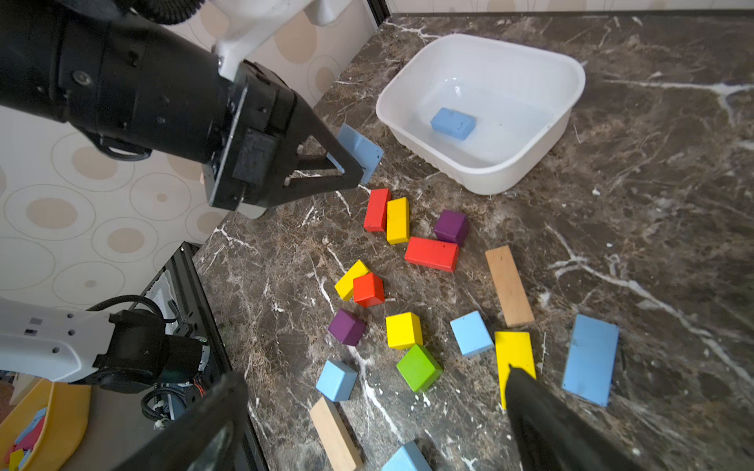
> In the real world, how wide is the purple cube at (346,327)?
40 mm
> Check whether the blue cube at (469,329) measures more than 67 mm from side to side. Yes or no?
No
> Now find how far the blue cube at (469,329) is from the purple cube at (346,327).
140 mm
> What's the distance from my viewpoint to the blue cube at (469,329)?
252 mm
